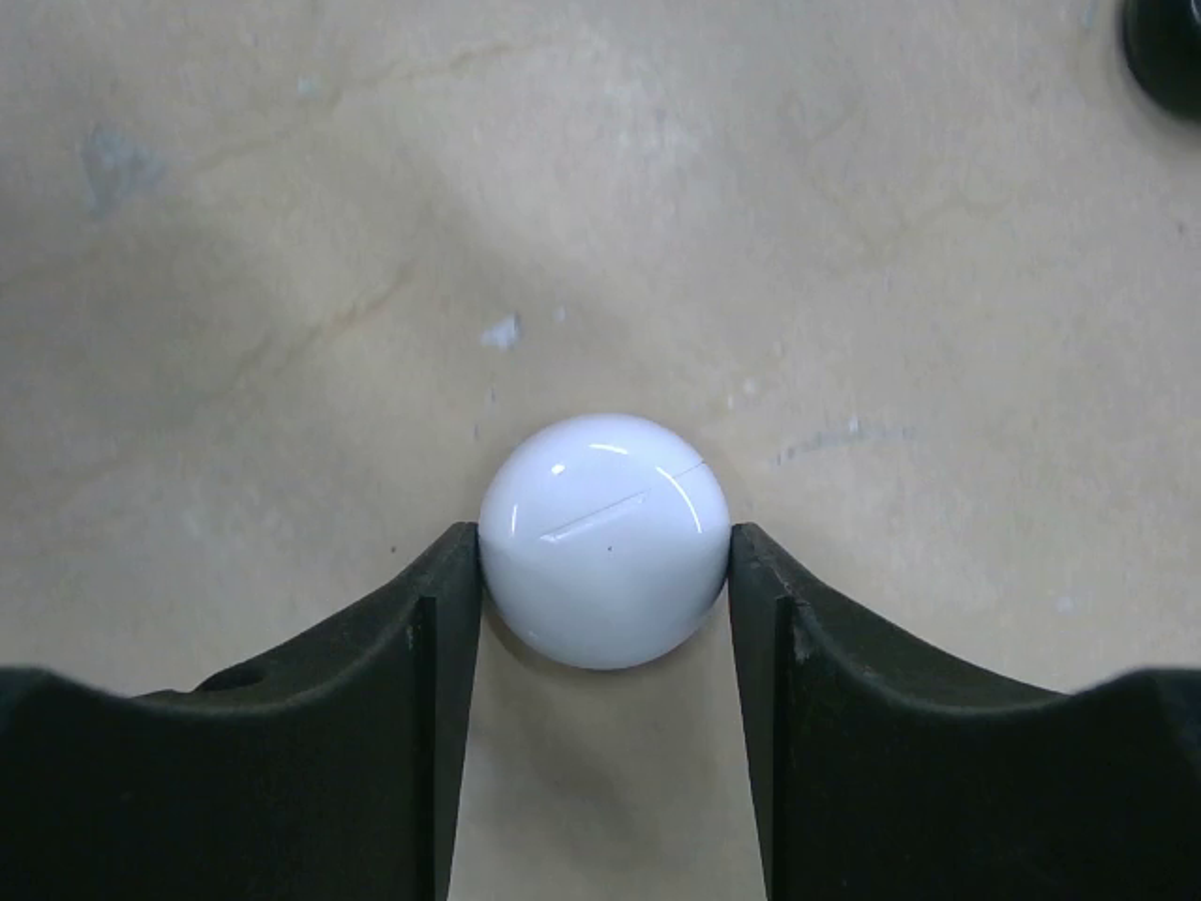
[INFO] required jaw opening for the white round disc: 46 mm.
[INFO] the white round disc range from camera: 133 mm.
